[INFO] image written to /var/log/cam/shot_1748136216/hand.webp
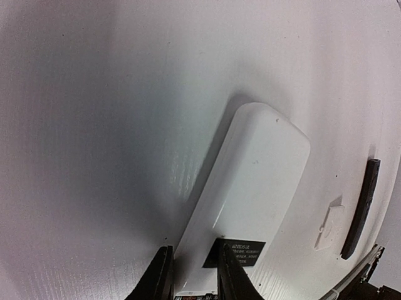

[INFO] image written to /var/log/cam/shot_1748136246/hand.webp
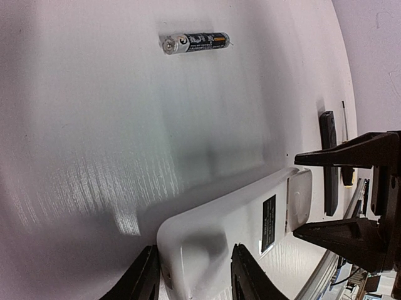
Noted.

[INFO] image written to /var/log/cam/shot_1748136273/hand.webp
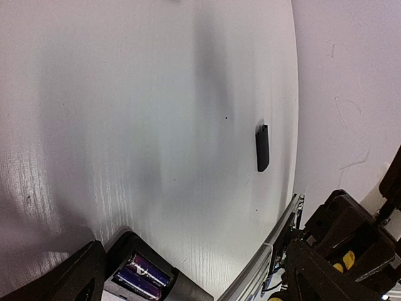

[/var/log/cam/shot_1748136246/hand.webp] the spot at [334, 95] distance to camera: 292 millimeters
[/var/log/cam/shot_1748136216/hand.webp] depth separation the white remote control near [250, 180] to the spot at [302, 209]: 59 millimeters
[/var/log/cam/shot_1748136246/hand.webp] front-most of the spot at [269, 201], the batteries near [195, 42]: the batteries near [195, 42]
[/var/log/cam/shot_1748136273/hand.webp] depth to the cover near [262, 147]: 275 millimeters
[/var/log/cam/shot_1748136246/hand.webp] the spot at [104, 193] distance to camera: 82 millimeters
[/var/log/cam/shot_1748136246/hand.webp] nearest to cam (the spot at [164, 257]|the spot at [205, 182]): the spot at [164, 257]
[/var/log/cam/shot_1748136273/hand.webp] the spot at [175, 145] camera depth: 141 millimeters
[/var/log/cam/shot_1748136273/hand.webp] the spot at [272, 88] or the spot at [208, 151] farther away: the spot at [272, 88]
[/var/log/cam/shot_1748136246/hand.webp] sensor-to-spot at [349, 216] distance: 395 millimeters
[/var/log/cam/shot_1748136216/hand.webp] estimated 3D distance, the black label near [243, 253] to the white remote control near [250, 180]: 42 millimeters
